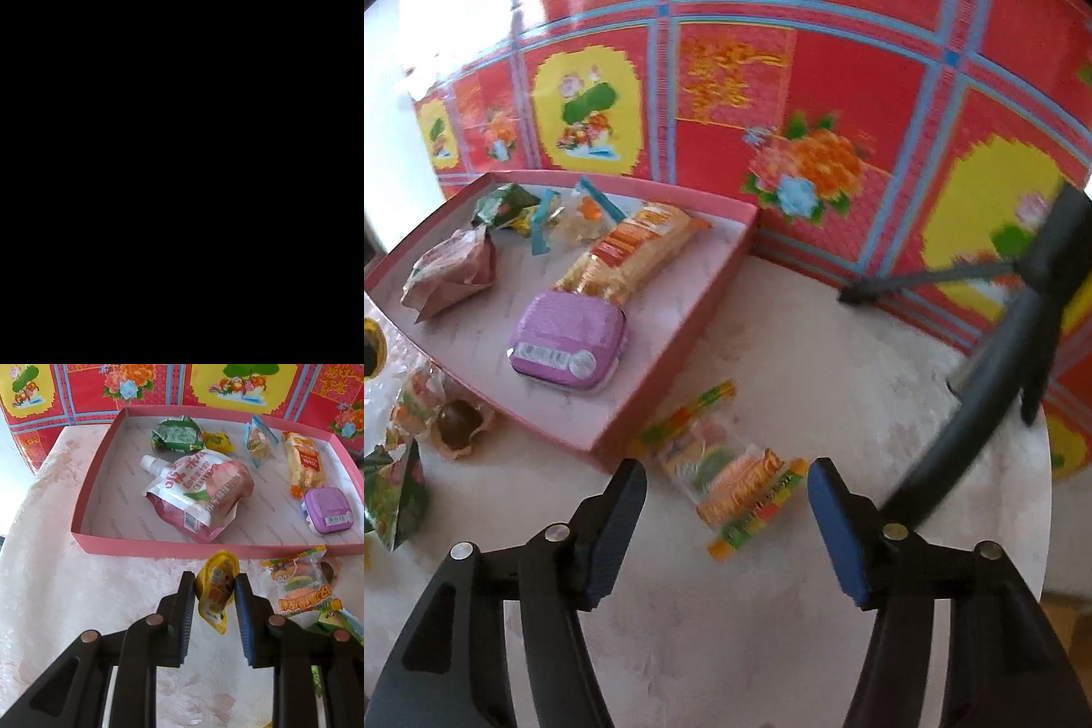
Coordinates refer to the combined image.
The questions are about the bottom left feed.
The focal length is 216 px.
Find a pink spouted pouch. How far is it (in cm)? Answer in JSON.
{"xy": [200, 490], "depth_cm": 15.6}
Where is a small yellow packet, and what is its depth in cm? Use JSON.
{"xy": [216, 589], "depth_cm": 10.8}
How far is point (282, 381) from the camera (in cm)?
19.8
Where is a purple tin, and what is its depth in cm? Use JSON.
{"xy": [326, 511], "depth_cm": 18.4}
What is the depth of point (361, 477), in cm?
20.8
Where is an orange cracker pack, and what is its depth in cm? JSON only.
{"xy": [303, 464], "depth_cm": 21.2}
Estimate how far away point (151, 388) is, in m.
0.208
